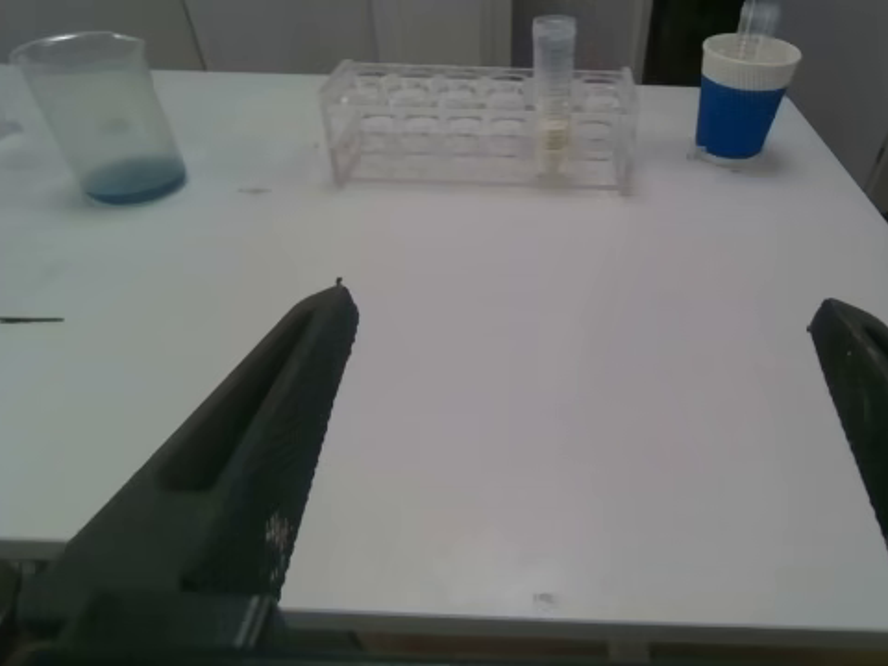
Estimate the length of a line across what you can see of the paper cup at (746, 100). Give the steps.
Actual span ≈ 6.4 cm
Edges: (701, 96), (780, 103)
Span in the image = √((780 − 701)² + (103 − 96)²) = 79 px
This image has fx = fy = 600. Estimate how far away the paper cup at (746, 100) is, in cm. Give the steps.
Distance from the camera = focal length × actual span ÷ span in the image = 600 × 6.4 ÷ 79 = 48.6 cm
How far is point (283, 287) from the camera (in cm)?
38.2
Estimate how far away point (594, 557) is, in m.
0.254
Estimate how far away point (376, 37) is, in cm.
130.3
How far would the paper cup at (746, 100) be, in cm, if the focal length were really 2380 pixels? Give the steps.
Distance from the camera = focal length × actual span ÷ span in the image = 2380 × 6.4 ÷ 79 = 192.8 cm
